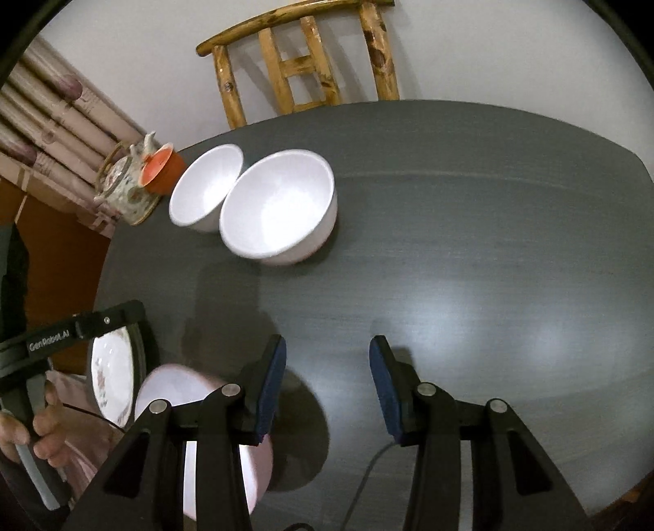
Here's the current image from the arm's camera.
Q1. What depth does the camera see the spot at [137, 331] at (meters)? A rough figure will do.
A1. 0.28

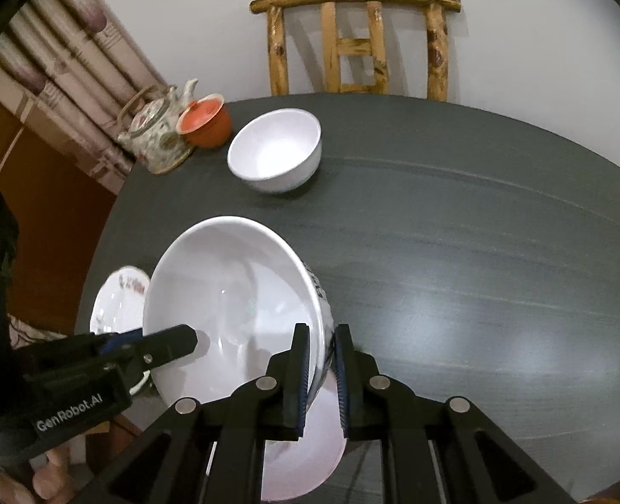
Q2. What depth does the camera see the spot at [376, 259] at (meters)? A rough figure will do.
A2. 0.27

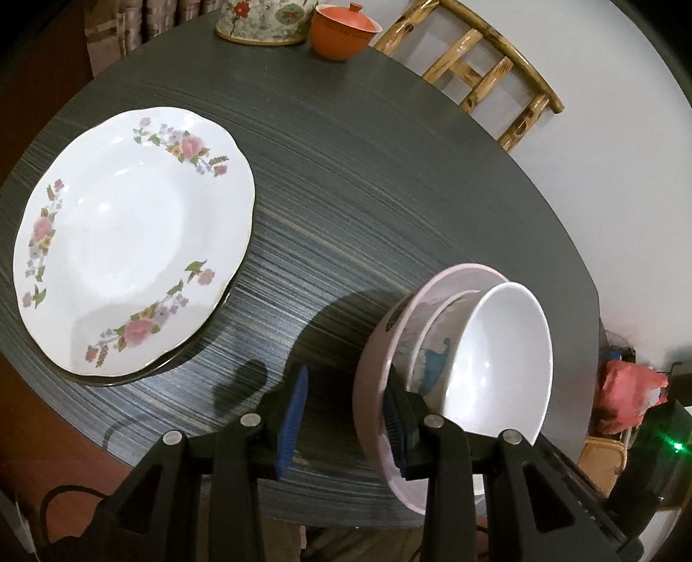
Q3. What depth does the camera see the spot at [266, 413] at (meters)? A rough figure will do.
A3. 0.08

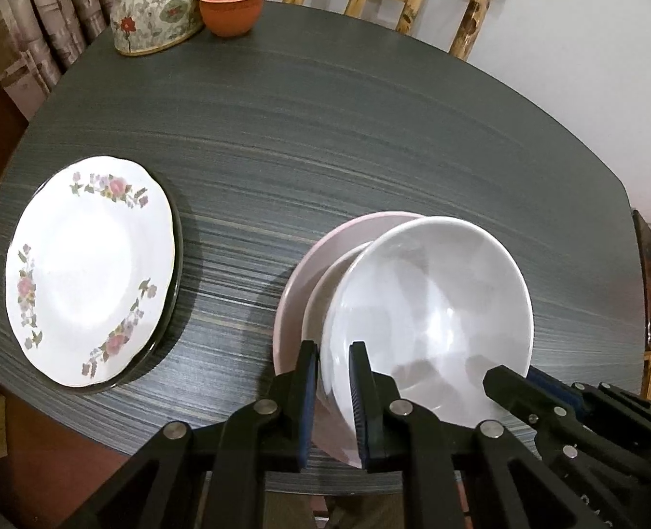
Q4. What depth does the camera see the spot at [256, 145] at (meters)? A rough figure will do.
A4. 0.25

